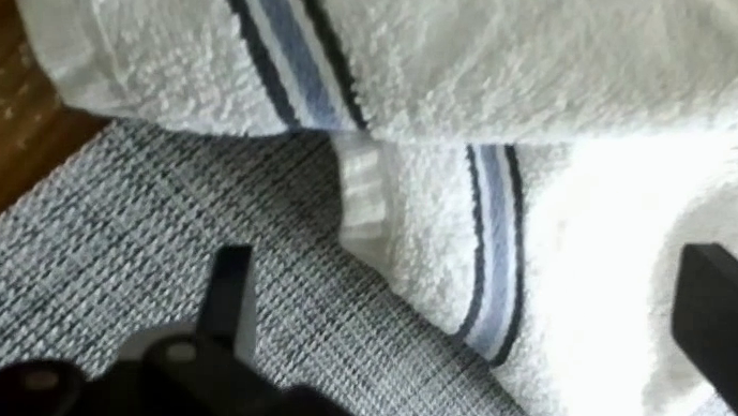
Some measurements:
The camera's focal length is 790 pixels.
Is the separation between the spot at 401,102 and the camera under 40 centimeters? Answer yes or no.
yes
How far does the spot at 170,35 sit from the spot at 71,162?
~4.7 centimeters
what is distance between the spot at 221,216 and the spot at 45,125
Close to 4.7 centimeters.
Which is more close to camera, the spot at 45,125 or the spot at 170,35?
The spot at 170,35, it seems.
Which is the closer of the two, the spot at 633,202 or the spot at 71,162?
The spot at 71,162 is nearer.
